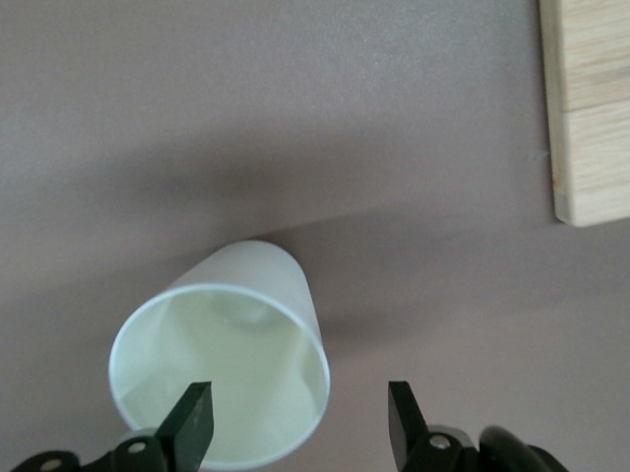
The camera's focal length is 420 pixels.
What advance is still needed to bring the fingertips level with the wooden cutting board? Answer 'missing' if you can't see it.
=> Something like 2.8 cm.
